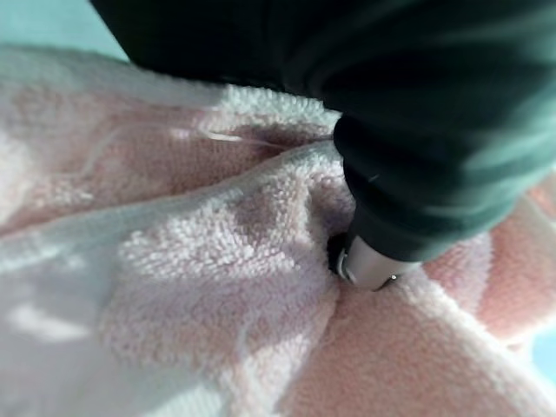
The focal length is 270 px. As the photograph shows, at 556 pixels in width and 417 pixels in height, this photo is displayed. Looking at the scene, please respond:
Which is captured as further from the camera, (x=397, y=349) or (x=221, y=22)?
(x=397, y=349)

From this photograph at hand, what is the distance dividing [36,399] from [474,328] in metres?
0.17

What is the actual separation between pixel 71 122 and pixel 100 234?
49 mm

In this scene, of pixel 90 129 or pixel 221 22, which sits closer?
pixel 221 22

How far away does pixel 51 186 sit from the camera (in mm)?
114

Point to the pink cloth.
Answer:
[192, 261]

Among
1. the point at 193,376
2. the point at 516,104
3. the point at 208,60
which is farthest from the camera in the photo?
the point at 193,376

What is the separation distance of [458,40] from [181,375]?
13.5 centimetres

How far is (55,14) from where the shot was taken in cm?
14.1

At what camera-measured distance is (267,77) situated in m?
0.08

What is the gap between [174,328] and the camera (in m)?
0.12

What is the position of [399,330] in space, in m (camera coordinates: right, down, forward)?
(0.044, 0.041, 0.104)

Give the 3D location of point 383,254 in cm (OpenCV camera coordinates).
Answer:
(3.0, 0.9, 8.3)

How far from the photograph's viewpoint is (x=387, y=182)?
0.222 feet

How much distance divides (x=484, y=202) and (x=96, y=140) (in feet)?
0.46

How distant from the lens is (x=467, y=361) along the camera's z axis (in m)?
0.09

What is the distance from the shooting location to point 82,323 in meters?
0.11

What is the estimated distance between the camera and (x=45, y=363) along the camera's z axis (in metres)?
0.11
